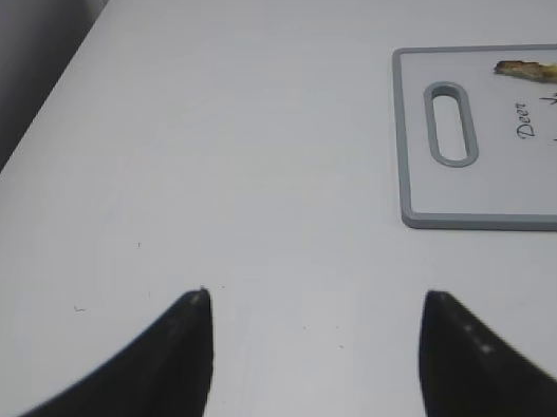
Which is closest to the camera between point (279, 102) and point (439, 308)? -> point (439, 308)
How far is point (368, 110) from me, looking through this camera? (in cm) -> 50.2
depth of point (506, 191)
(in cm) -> 41.7
